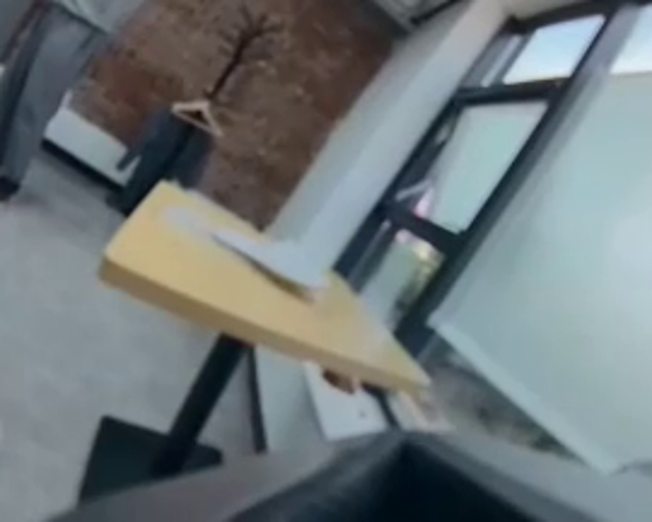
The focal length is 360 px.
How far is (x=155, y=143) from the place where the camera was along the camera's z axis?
2.33m

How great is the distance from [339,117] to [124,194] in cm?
163.6

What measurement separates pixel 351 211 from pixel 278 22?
64.22 inches

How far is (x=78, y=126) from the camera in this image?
2.43 metres

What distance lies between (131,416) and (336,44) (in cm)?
267.3

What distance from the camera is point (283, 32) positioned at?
8.095ft

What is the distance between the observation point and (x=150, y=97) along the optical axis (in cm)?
247.1

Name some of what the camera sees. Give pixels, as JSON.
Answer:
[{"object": "wooden bench", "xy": [257, 300]}]

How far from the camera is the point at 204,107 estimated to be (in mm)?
2312

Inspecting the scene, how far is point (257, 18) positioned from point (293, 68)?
46.6 centimetres

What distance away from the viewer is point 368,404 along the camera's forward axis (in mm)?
1198

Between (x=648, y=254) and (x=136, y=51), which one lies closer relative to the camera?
(x=648, y=254)

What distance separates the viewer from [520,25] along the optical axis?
181.0 cm

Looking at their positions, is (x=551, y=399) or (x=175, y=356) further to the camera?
(x=175, y=356)

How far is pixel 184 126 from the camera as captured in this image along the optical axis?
233.2cm

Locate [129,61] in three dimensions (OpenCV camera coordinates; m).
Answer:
(-1.469, -1.402, 2.367)

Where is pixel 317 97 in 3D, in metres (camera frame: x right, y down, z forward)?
(-0.094, -1.237, 2.648)

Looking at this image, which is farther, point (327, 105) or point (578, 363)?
point (327, 105)
